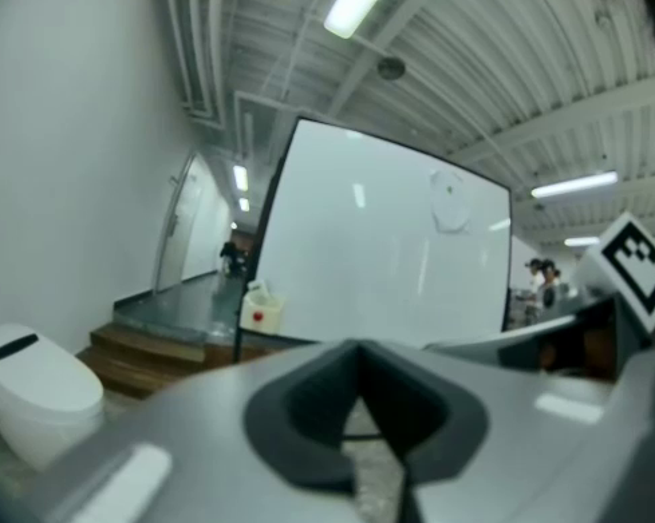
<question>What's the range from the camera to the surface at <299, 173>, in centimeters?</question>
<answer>Somewhere near 77.1 cm.</answer>
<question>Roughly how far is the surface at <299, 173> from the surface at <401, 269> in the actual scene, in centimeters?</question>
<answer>They're about 57.4 cm apart.</answer>
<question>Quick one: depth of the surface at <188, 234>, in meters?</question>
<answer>Looks like 3.221 m.</answer>
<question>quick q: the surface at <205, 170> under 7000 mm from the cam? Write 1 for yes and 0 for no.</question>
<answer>1</answer>
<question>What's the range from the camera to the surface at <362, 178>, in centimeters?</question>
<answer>Around 78.7 cm.</answer>
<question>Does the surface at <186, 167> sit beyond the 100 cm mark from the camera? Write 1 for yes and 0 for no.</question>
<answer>1</answer>
